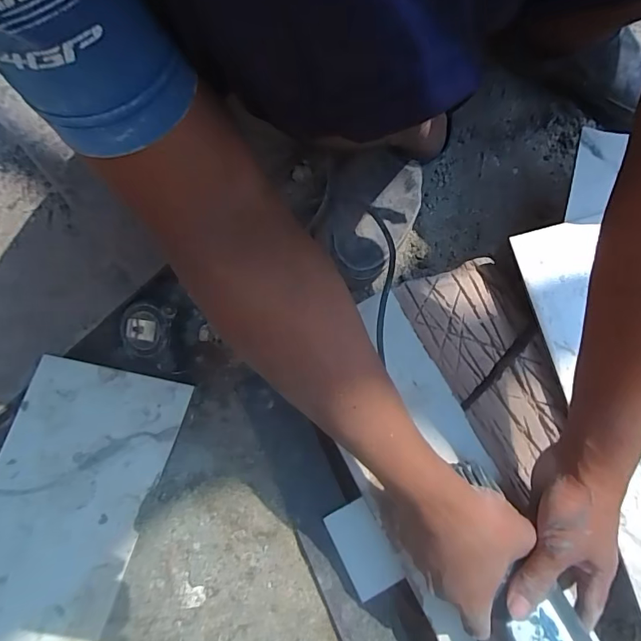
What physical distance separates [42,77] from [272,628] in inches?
19.84

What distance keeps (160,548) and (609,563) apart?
0.417m

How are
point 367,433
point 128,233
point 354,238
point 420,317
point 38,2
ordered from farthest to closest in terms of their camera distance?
1. point 128,233
2. point 354,238
3. point 420,317
4. point 367,433
5. point 38,2

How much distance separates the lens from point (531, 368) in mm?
422

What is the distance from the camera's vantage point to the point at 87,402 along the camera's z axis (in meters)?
0.528

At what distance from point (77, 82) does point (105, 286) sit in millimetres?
389

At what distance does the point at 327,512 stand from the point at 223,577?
12.6 centimetres

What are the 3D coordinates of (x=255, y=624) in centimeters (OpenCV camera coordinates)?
(-6.3, 31.5, 48.1)

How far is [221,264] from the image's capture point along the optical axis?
10.73 inches

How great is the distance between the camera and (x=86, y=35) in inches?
7.67

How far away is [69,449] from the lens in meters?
0.514

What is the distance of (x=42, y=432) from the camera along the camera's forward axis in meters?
0.522

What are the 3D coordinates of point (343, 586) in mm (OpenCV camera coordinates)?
(27, 272, 465)

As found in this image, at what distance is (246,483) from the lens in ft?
1.648

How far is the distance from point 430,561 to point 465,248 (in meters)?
0.361

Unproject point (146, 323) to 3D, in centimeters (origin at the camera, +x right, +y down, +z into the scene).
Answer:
(-18.8, 0.4, 53.8)

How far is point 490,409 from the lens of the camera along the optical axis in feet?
1.383

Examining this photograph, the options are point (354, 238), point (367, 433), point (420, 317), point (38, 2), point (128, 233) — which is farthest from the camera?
point (128, 233)

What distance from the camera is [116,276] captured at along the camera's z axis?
56.5 cm

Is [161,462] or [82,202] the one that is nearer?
[161,462]

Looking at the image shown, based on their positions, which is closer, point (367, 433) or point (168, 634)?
point (367, 433)

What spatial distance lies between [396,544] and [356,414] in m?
0.183

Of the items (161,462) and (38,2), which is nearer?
(38,2)
